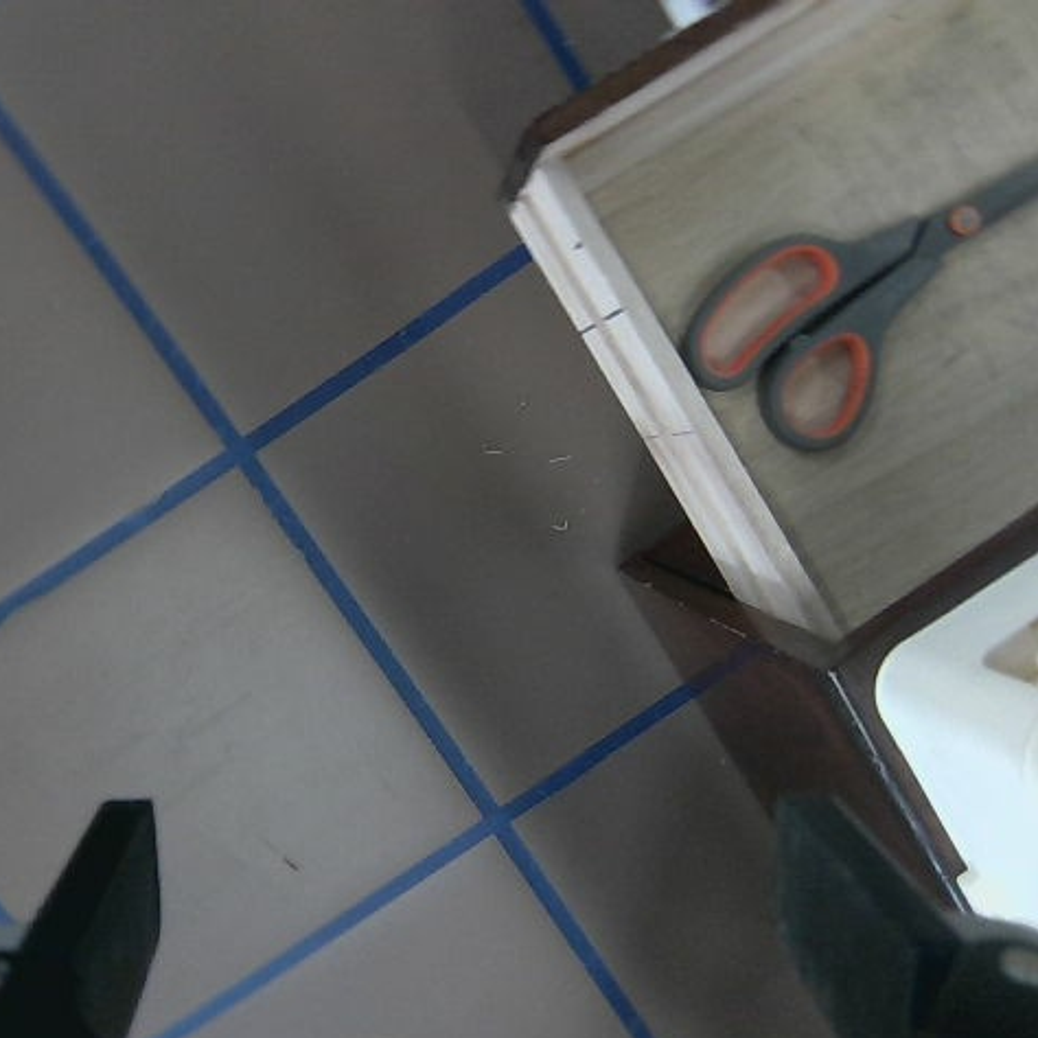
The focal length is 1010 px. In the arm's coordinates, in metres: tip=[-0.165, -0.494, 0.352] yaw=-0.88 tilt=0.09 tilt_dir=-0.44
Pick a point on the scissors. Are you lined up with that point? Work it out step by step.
Scissors: at (800, 316)
Spot straight below the gripper: (347, 595)
Error right in the picture ≈ 0.169 m
Error up in the picture ≈ 0.123 m
Picture right, in the arm's axes = (cos(yaw), sin(yaw)) = (cos(-0.88), sin(-0.88)) = (0.637, -0.771)
Picture up, in the arm's axes = (-sin(yaw), cos(yaw)) = (0.771, 0.637)
Move = error right × picture right + error up × picture up = 0.169 × (0.637, -0.771) + 0.123 × (0.771, 0.637) = (0.202, -0.052) m
Target = tip + move = (-0.165, -0.494) + (0.202, -0.052) = (0.037, -0.546) m
Length of the move = √(0.202² + (-0.052)²) = 0.209 m
Lined up (within 0.02 m)? 0.209 ≥ 0.02, so no
